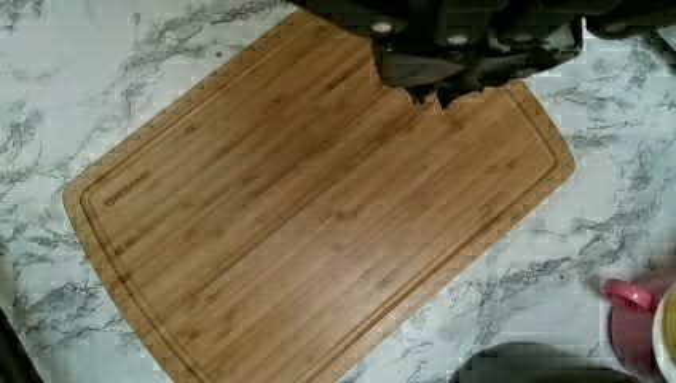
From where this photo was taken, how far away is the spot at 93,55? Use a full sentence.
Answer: The camera sees the spot at 93,55 at a depth of 0.502 m.
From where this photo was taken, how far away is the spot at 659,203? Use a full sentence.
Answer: The camera sees the spot at 659,203 at a depth of 0.475 m.
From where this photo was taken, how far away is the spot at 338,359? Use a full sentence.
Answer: The camera sees the spot at 338,359 at a depth of 0.435 m.
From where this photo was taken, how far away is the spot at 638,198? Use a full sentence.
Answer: The camera sees the spot at 638,198 at a depth of 0.475 m.
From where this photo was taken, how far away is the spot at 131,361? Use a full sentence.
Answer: The camera sees the spot at 131,361 at a depth of 0.442 m.
